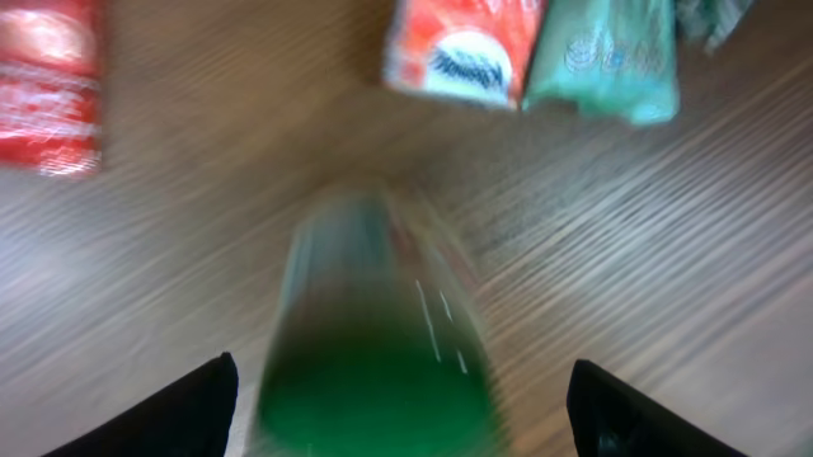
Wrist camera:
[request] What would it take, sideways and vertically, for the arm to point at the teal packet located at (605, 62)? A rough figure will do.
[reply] Right by 3 in / up by 2 in.
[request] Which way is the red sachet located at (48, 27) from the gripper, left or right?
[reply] Left.
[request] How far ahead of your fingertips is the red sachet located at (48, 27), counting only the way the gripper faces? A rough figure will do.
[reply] 4 in.
